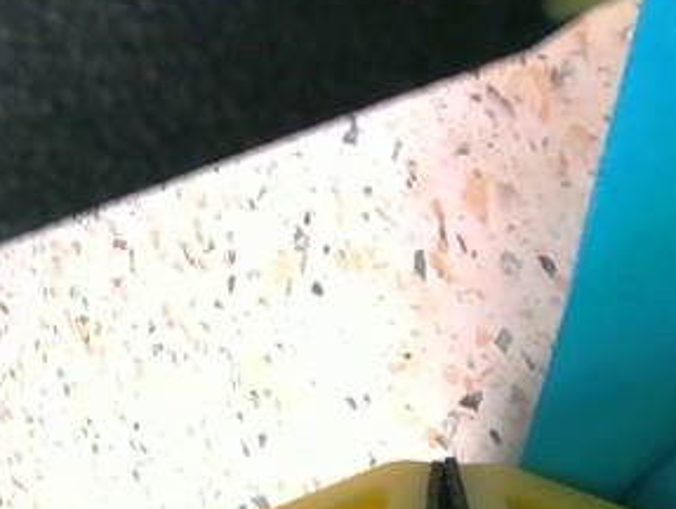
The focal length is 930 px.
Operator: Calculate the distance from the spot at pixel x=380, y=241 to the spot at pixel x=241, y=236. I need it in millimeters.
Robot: 28
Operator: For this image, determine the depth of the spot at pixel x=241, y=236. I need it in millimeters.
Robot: 127
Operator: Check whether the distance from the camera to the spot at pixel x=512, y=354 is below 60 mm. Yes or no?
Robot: no
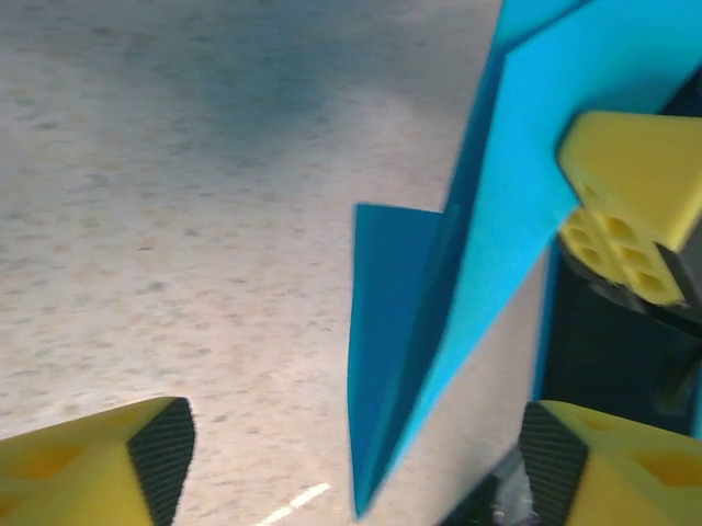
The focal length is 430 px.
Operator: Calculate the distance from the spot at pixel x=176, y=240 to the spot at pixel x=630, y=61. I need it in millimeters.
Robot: 167
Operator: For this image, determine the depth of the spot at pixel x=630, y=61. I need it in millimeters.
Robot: 118
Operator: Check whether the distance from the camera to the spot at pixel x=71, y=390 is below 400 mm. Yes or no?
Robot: yes
